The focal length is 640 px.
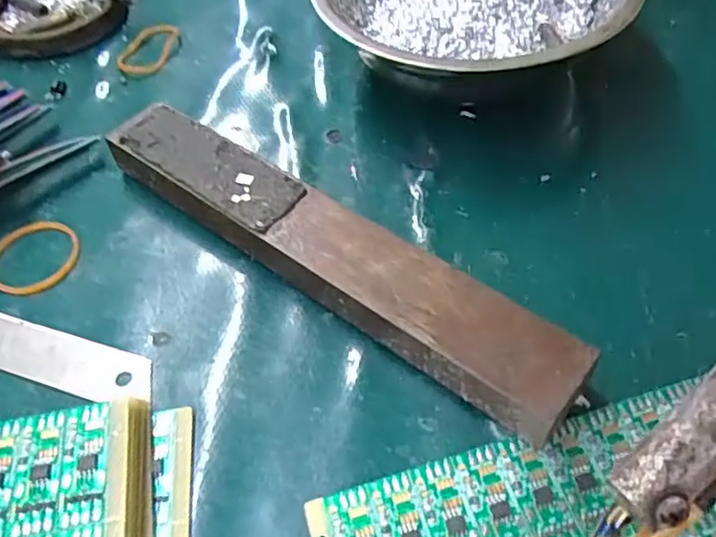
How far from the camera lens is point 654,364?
0.190 metres

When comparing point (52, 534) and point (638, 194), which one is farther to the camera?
point (638, 194)

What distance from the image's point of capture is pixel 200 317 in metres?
0.211

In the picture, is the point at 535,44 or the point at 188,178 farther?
the point at 535,44

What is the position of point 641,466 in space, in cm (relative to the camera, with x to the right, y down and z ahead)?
(5.3, 3.7, 12.1)

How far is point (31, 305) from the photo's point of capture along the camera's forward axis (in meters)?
0.219

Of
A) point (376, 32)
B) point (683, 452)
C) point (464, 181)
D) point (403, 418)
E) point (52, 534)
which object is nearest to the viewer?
point (683, 452)

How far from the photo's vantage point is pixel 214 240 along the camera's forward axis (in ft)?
0.757

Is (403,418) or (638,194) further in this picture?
(638,194)

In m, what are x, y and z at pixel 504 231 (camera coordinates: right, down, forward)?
(0.051, -0.013, 0.224)

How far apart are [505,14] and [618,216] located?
10.0cm

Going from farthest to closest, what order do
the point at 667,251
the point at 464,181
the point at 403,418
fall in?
the point at 464,181, the point at 667,251, the point at 403,418

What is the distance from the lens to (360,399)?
0.621ft

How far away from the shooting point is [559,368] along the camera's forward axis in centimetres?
17.1

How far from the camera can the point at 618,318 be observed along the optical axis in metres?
0.200

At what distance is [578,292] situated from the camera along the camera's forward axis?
0.207 m

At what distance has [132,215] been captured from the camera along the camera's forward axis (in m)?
0.242

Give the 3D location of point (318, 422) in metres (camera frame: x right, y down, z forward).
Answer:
(-0.012, 0.045, 0.186)

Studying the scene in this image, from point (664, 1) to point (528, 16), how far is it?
7.6 centimetres

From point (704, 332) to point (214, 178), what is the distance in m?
0.166

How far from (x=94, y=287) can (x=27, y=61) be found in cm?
15.4

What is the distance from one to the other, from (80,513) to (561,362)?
0.129 m

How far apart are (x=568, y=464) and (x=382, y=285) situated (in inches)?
2.79
